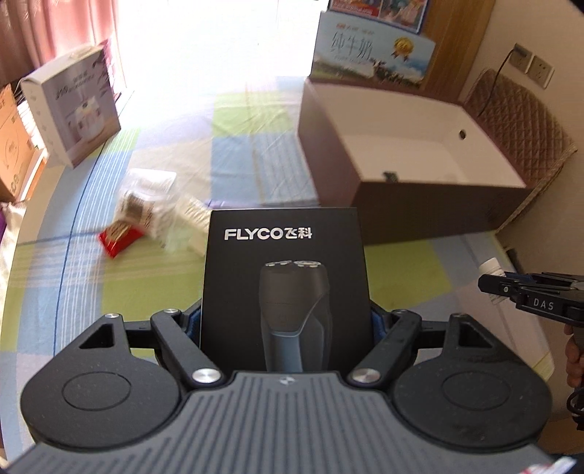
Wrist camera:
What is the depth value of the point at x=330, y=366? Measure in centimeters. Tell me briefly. In camera coordinates, the point at x=330, y=366 has a depth of 10.7 centimeters.
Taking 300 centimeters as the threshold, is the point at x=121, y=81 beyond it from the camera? No.
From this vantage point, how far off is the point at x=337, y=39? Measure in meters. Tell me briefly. The distance from the camera to the point at x=337, y=39 is 0.503 meters.
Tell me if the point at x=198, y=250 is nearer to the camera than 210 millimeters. No.
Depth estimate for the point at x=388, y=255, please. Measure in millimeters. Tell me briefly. The point at x=388, y=255 has a depth from the camera of 345 millimeters.
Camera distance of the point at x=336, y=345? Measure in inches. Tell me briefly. The point at x=336, y=345 appears at a camera distance of 4.3 inches.
